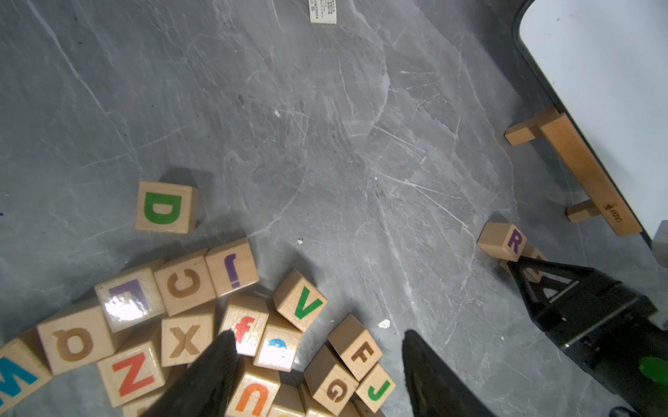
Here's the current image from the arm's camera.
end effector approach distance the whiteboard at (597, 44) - 18.1 cm.
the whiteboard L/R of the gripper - Right.
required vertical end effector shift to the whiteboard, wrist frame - 11.7 cm up.
